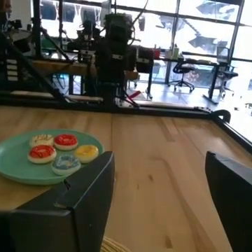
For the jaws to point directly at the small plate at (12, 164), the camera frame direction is down.
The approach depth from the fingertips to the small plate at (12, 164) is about 9.9 inches.
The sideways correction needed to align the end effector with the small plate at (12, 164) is 9.5 inches to the left.
